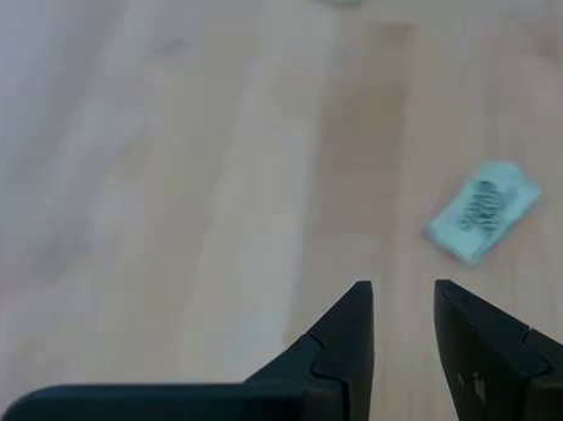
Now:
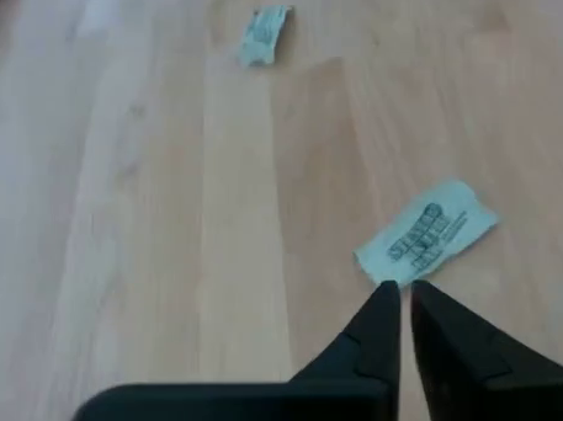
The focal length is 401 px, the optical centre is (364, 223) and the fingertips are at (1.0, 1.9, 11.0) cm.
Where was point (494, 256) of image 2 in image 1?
[538, 227]
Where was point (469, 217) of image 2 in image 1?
[520, 191]
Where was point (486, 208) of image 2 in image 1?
[531, 184]
